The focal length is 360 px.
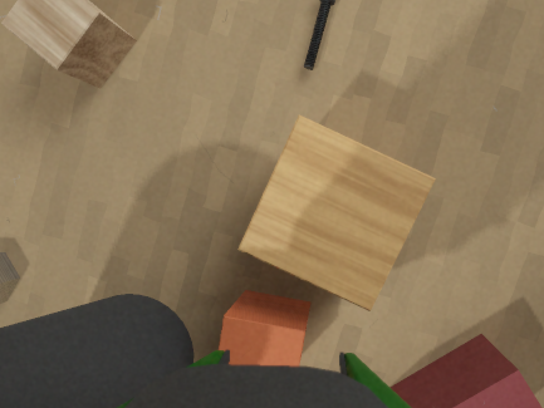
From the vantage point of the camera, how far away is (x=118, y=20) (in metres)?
0.189

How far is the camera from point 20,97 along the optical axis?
7.87 inches

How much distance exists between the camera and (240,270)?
185mm

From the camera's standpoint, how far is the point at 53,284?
0.663ft

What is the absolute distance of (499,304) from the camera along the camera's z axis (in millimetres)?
163

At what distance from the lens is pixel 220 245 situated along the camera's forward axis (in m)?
0.186

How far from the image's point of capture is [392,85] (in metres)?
0.168

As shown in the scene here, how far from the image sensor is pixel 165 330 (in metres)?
0.171

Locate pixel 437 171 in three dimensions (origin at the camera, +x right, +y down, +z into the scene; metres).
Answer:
(0.080, -0.015, 0.166)

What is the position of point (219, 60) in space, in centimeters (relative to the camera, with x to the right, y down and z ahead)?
(-2.4, -6.8, 18.2)
